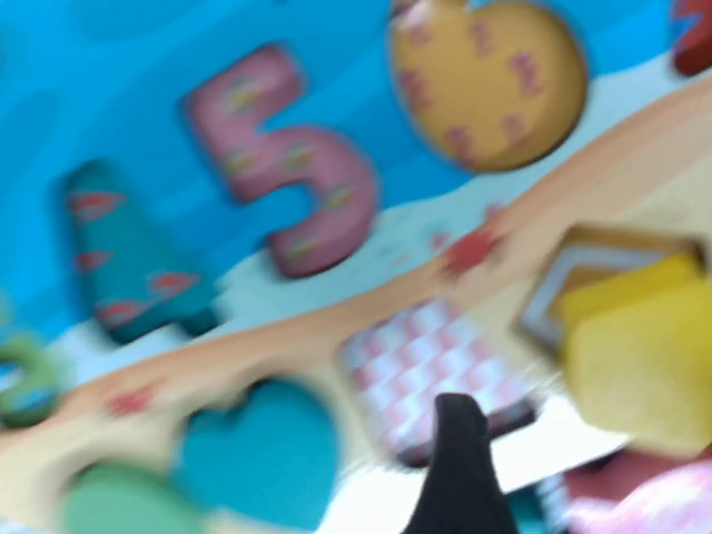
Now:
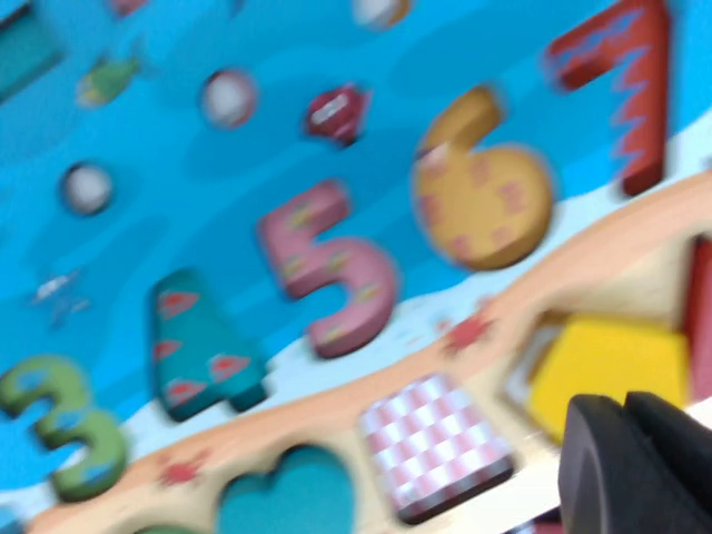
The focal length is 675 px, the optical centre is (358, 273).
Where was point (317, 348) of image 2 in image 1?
[281, 265]
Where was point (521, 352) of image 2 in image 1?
[541, 275]
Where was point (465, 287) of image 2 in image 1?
[465, 194]
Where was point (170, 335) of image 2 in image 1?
[93, 244]
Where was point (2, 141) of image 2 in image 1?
out of view
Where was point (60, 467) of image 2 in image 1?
out of view
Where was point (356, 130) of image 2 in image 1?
out of view
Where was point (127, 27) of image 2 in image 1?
out of view
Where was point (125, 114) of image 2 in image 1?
out of view
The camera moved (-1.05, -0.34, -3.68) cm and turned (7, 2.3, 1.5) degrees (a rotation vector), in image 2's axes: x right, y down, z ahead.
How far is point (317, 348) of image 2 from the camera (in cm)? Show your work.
In image 1: (281, 265)
Lens distortion: small
Without the rotation = (281, 265) rotated by (-7, -2.3, -1.5) degrees = (254, 350)
Parallax in x = 254 - 317 = -63 px
Pixels from centre = 254 - 358 = -104 px
Depth = (focal length * move right - pixels from centre * move ahead) / parallax = (675 * (-1.05) - (-104) * (-3.68)) / (-63) = (-708.75 - 382.72) / (-63) = -1091.47 / (-63) = 17.3 cm
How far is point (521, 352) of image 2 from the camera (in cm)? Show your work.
In image 1: (541, 275)
Lens distortion: small
Without the rotation = (541, 275) rotated by (-7, -2.3, -1.5) degrees = (514, 353)
Parallax in x = 514 - 521 = -7 px, too small to triangulate
Depth by eye: about 16.3 cm
